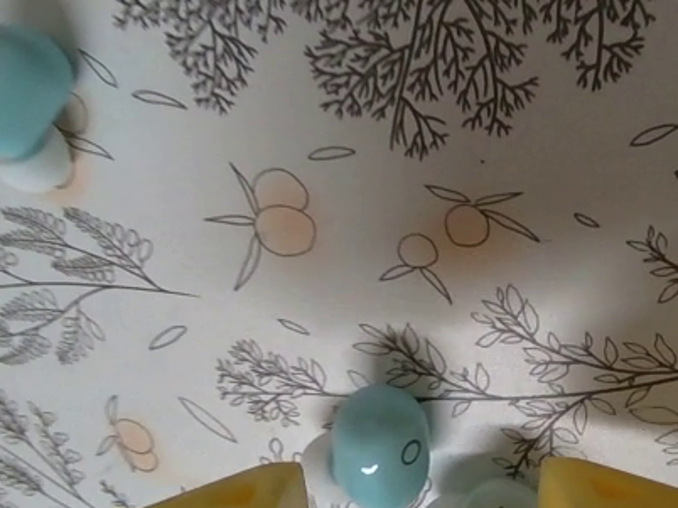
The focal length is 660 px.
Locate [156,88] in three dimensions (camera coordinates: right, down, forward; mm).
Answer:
(-29, -27, 109)

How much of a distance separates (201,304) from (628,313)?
0.241 feet

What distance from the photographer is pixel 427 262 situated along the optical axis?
10.0cm

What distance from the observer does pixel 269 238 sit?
0.363 feet

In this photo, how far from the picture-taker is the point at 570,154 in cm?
8.5

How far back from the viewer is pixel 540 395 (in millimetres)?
101

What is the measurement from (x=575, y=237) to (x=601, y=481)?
3.2cm

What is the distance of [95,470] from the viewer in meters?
0.156

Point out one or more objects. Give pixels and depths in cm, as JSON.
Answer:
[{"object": "earbuds", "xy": [382, 449], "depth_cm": 10.1}, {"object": "table", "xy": [579, 223], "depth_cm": 8.8}]

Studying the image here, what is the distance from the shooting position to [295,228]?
0.353 feet

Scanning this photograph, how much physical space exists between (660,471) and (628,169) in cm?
4.9

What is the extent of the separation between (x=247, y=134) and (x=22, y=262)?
62mm

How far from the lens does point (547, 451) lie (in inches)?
4.10

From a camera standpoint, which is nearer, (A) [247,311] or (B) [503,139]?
(B) [503,139]

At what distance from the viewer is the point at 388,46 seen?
0.295 feet

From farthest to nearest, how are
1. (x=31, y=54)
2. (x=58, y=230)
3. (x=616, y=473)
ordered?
(x=58, y=230), (x=31, y=54), (x=616, y=473)

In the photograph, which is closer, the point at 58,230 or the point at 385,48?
the point at 385,48

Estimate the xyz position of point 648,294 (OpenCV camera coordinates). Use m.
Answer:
(0.043, 0.006, 0.087)
